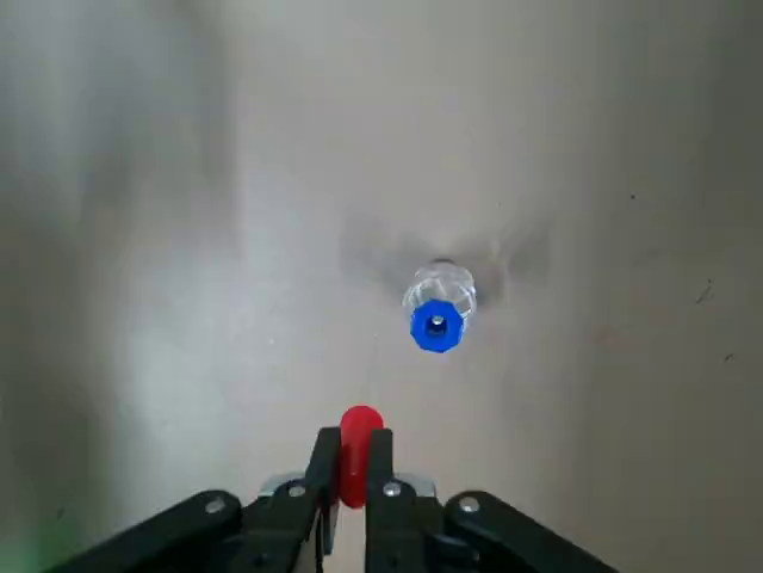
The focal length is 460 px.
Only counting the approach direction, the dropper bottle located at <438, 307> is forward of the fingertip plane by 6 in.
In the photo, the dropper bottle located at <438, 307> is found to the right of the gripper.
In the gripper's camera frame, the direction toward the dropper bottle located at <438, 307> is up.
